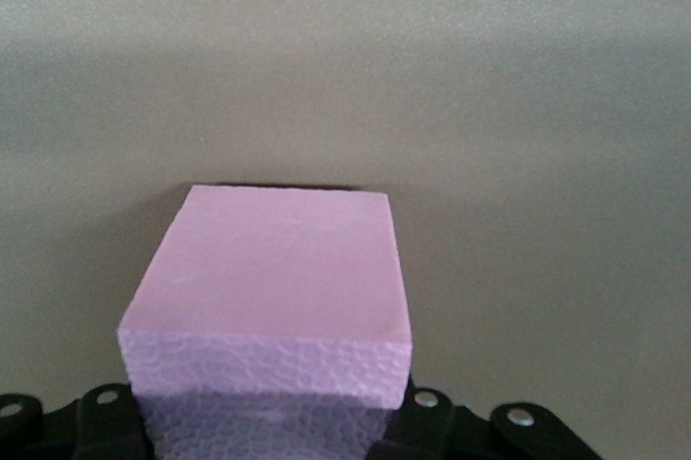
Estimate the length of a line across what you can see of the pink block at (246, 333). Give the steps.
Actual size ≈ 5.7 cm
Endpoints: (118, 332), (409, 335)
Apparent size = √((409 - 118)² + (335 - 332)²) = 291 px
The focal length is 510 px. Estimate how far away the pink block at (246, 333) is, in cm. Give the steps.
Depth = focal length · actual size / apparent size = 510 · 5.7 / 291 = 10.0 cm
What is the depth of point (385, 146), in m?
0.159
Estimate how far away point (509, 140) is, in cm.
16.0
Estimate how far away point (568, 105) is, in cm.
15.8
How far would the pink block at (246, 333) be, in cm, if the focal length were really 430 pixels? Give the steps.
Depth = focal length · actual size / apparent size = 430 · 5.7 / 291 = 8.4 cm
